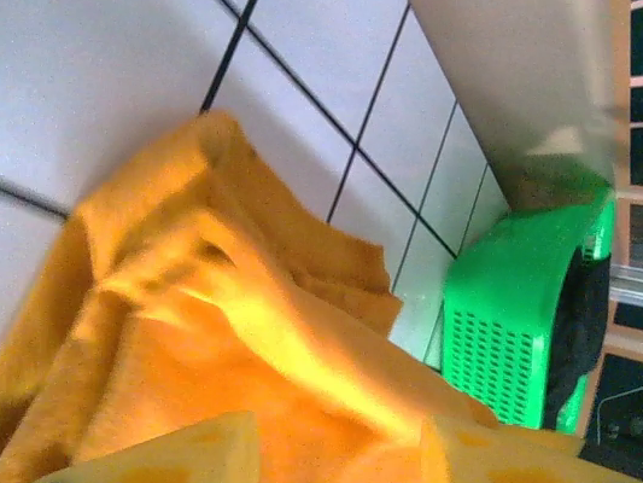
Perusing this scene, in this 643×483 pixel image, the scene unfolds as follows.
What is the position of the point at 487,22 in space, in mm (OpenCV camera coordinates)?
(108, -141, 310)

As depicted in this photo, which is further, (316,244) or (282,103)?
(316,244)

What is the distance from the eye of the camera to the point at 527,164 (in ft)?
1.520

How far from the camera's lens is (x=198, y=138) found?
17.8 centimetres

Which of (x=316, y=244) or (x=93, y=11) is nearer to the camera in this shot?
(x=93, y=11)

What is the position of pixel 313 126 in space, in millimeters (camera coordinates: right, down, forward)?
(-4, -58, 244)

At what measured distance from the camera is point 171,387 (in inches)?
7.23

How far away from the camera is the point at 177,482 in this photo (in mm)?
70

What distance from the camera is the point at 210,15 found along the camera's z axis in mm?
186

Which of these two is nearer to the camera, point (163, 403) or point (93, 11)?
point (93, 11)

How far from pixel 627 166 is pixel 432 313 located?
221 mm

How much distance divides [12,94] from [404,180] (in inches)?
9.44

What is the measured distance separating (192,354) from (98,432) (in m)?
0.043

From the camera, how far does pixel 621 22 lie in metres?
0.281

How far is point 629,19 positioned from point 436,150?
13.8cm

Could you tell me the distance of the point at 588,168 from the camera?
1.450 feet

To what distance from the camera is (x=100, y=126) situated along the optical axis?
0.159m
